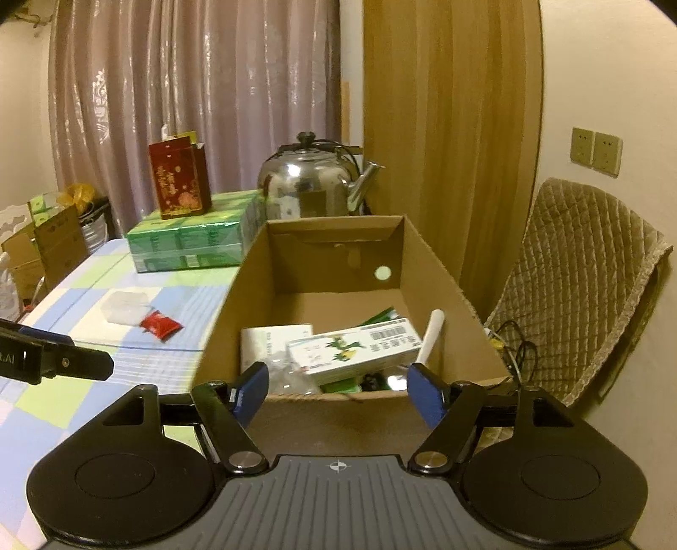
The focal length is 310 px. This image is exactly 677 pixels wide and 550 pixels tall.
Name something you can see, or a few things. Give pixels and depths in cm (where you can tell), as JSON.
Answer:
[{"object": "open cardboard box", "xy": [423, 250], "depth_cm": 38.0}, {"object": "white spoon", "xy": [430, 338], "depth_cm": 29.6}, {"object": "quilted chair", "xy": [580, 288], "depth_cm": 52.4}, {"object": "white-and-green medicine carton", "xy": [355, 351], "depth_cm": 28.0}, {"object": "clear plastic lid", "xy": [126, 306]}, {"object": "red snack packet", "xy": [160, 324], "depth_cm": 42.9}]

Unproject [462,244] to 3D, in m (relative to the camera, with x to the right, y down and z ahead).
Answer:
(0.355, -0.137, 0.843)

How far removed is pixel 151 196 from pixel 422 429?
176.4 cm

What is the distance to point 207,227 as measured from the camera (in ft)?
1.85

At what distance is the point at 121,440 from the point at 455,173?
84.1cm

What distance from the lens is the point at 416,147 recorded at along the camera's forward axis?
27.61 inches

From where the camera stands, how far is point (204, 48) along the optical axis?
111.7 centimetres

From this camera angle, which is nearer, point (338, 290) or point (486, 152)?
point (338, 290)

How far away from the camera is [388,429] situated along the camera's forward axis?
19.6 cm

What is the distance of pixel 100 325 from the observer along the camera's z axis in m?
0.45

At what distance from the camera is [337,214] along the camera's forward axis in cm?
64.1

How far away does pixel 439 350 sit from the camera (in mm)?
314

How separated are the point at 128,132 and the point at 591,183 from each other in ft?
6.43

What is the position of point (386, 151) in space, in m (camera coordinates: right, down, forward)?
(0.119, -0.341, 0.707)

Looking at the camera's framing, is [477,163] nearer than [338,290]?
No

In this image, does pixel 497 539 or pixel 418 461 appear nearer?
pixel 497 539

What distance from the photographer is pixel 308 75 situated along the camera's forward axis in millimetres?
1249

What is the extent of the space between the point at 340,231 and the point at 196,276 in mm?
313
